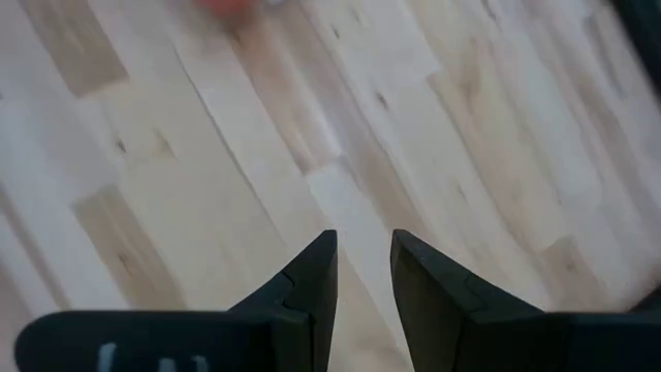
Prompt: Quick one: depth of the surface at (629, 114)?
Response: The distance between the lens and the surface at (629, 114) is 376 mm.

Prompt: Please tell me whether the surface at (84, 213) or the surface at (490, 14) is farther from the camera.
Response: Depth comparison of the surface at (84, 213) and the surface at (490, 14): the farther is the surface at (490, 14).

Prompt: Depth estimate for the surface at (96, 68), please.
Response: The range from the camera to the surface at (96, 68) is 285 mm.

